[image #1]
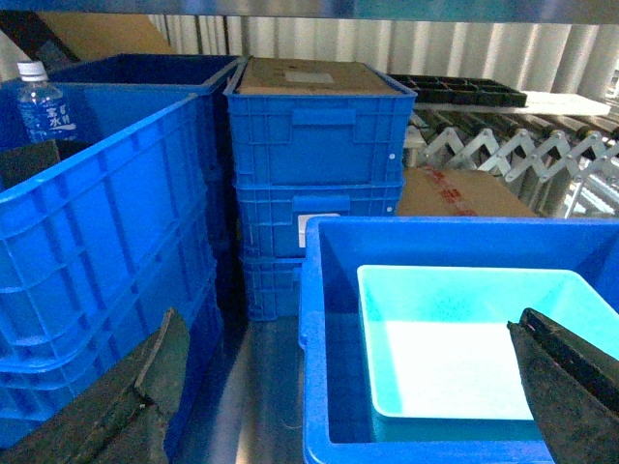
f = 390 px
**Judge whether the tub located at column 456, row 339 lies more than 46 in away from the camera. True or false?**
false

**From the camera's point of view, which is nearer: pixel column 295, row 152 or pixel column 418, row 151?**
pixel column 295, row 152

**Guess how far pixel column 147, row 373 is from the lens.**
3.1 in

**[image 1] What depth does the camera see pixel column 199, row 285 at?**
26.8 in

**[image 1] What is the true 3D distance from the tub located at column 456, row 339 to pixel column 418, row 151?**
28.3 in

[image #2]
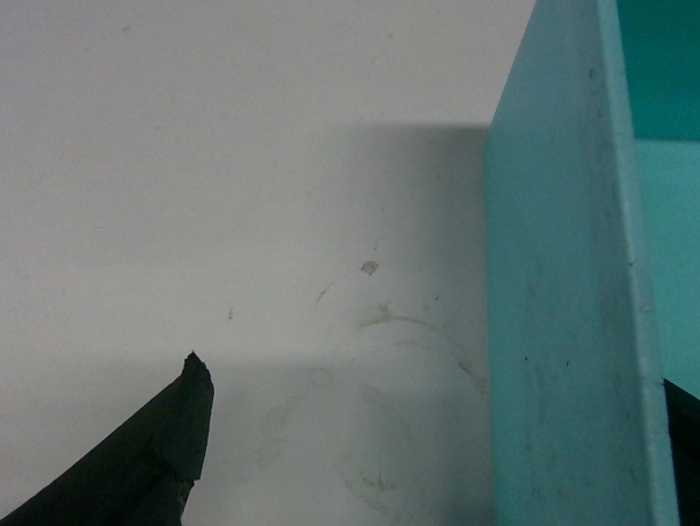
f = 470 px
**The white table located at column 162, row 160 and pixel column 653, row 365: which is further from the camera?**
the white table located at column 162, row 160

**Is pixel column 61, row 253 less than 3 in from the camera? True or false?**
false

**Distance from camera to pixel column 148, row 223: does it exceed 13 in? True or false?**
false

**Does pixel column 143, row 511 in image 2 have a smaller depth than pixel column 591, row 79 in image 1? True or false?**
true

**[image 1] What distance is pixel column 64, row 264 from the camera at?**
13.3 in

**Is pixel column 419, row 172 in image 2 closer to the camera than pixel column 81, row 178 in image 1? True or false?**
true

